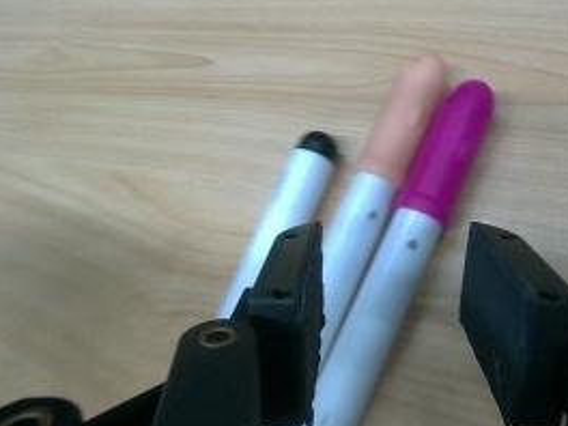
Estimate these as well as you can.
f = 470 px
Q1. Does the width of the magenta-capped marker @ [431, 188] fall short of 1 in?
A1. yes

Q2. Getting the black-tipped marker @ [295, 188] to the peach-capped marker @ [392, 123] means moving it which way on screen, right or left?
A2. right

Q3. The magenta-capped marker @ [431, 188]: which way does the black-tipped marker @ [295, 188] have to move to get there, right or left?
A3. right

